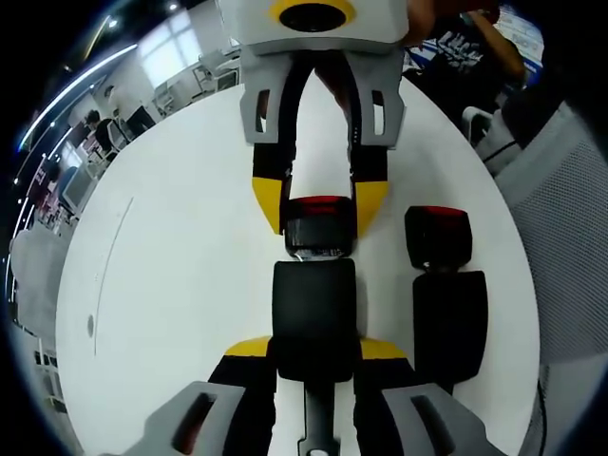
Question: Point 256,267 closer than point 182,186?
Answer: Yes

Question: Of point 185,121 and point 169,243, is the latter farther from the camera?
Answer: No

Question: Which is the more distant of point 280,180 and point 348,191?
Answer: point 348,191

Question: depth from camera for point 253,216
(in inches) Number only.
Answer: 7.0

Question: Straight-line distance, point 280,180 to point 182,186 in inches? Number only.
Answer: 7.2

